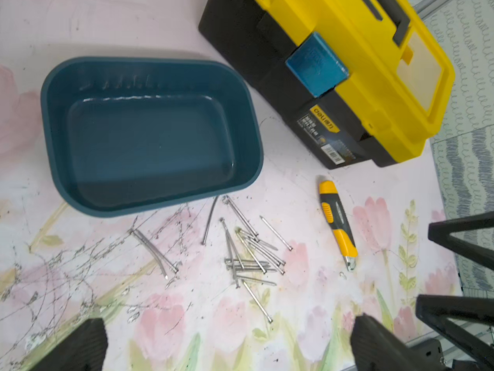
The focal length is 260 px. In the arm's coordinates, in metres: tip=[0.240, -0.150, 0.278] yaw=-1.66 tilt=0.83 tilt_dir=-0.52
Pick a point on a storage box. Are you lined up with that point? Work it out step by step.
Storage box: at (150, 73)
Going straight down, the gripper lands at: (142, 281)
Gap right in the image ≈ -0.015 m (measured parallel to the ground, though from here the point appears right of the landing spot)
Gap up in the image ≈ 0.236 m
Image right, in the arm's axes = (cos(yaw), sin(yaw)) = (cos(-1.66), sin(-1.66)) = (-0.089, -0.996)
Image up, in the arm's axes = (-sin(yaw), cos(yaw)) = (0.996, -0.089)
Move = gap right × image right + gap up × image up = -0.015 × (-0.089, -0.996) + 0.236 × (0.996, -0.089) = (0.236, -0.006) m
New position = tip + move = (0.240, -0.150) + (0.236, -0.006) = (0.476, -0.156) m
Distance to move = √(0.236² + (-0.006)²) = 0.236 m
Lined up (within 0.02 m)? 0.236 ≥ 0.02, so no
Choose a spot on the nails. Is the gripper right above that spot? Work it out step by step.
Nails: at (249, 255)
Going straight down, the gripper lands at: (142, 281)
Gap right in the image ≈ 0.151 m
Gap up in the image ≈ 0.030 m
Image right, in the arm's axes = (cos(yaw), sin(yaw)) = (cos(-1.66), sin(-1.66)) = (-0.089, -0.996)
Image up, in the arm's axes = (-sin(yaw), cos(yaw)) = (0.996, -0.089)
Move = gap right × image right + gap up × image up = 0.151 × (-0.089, -0.996) + 0.030 × (0.996, -0.089) = (0.016, -0.153) m
New position = tip + move = (0.240, -0.150) + (0.016, -0.153) = (0.256, -0.303) m
Distance to move = √(0.016² + (-0.153)²) = 0.154 m
Lined up (within 0.02 m)? 0.154 ≥ 0.02, so no
